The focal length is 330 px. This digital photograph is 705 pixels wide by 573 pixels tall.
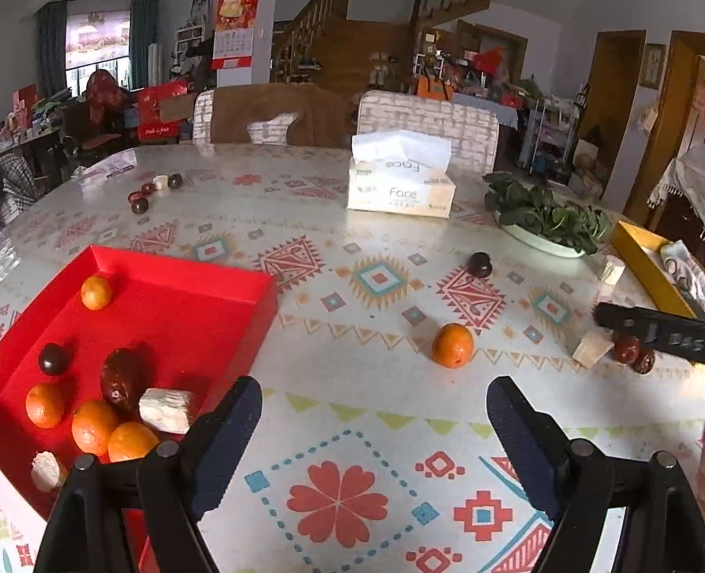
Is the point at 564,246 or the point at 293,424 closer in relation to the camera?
the point at 293,424

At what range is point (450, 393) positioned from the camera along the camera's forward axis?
20.9 cm

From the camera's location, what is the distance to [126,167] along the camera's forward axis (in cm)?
55.3

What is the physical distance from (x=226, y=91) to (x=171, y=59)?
18.506 ft

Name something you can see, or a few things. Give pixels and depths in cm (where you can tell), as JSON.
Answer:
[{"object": "pale chunk", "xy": [591, 349], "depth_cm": 21.3}, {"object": "patterned tablecloth", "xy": [356, 410], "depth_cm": 19.6}, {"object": "tissue box", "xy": [400, 187], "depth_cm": 38.4}, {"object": "yellow box", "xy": [658, 272]}, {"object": "dark round plum", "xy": [52, 358]}, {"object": "single orange", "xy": [451, 345], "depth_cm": 20.9}]

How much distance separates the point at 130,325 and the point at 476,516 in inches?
11.22

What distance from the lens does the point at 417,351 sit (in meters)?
0.237

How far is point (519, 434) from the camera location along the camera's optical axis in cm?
7.7

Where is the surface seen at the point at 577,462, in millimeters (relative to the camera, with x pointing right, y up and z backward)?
(53, -43, -57)

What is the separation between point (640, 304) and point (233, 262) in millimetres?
498

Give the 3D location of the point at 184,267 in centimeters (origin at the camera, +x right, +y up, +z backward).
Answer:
(-14.2, 1.6, -25.1)

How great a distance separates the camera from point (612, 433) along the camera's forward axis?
6.78 inches

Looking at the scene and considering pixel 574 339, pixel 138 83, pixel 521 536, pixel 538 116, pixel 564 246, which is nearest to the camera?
pixel 521 536

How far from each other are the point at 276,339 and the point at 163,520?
0.194 m

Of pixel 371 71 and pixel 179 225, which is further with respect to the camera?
pixel 371 71

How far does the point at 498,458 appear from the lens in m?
0.169

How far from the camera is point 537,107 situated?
2.906 m

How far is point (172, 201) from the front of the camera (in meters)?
0.417
